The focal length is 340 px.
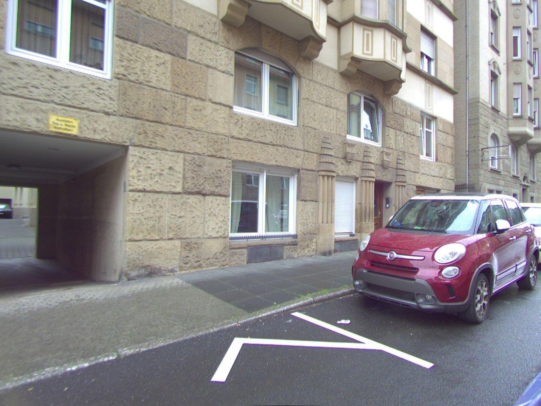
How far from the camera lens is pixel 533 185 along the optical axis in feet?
70.6

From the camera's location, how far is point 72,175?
1062 centimetres

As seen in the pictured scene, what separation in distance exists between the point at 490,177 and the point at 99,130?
17.8 metres

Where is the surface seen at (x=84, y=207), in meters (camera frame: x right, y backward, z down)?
(-4.88, -9.04, 0.12)

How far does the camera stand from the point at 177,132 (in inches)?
256

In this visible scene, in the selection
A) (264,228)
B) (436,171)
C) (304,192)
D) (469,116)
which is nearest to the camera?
(264,228)

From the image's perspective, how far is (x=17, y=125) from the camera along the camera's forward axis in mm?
4999

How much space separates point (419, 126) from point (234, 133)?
8165 millimetres

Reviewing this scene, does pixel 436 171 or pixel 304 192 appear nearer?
pixel 304 192

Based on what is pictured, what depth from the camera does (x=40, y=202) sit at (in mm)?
12979

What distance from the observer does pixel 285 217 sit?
8.91 metres

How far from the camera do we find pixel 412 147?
39.3ft

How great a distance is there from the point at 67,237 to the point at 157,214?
6.47m

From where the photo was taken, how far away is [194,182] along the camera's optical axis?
669cm

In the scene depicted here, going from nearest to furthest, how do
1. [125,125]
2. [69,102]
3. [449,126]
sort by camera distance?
[69,102], [125,125], [449,126]

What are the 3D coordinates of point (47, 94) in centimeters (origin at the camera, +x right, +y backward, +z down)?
(-339, -524, -159)

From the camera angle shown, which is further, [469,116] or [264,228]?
[469,116]

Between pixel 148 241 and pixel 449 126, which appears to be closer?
pixel 148 241

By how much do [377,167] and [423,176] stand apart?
299 cm

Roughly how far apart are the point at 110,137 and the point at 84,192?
401 centimetres

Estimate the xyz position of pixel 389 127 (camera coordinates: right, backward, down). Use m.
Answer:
(3.96, -11.00, -2.42)

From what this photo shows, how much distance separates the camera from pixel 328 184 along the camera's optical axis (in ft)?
29.2

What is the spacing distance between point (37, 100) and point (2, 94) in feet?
1.30
